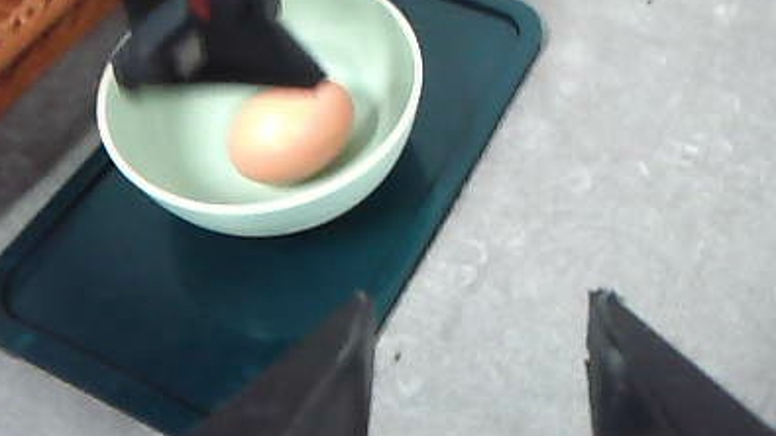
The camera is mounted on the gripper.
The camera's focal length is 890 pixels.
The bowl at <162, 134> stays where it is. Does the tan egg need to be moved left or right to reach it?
left

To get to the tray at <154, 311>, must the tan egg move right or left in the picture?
left

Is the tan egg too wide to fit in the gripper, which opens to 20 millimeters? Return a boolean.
true

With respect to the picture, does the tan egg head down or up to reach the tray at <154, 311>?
down

